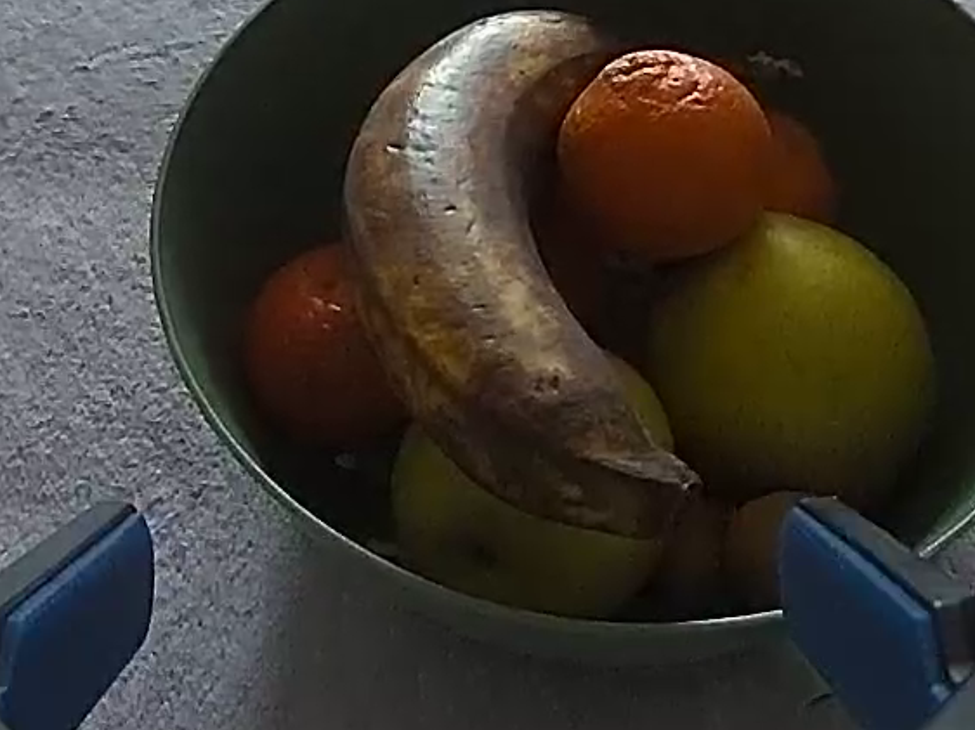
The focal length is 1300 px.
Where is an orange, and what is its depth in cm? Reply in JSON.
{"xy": [663, 148], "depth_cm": 26.1}
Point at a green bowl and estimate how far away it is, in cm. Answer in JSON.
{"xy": [961, 188], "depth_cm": 28.6}
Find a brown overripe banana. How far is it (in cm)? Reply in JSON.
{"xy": [479, 344], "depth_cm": 21.6}
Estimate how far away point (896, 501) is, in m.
0.265
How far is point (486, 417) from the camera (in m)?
0.212
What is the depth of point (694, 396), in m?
0.264
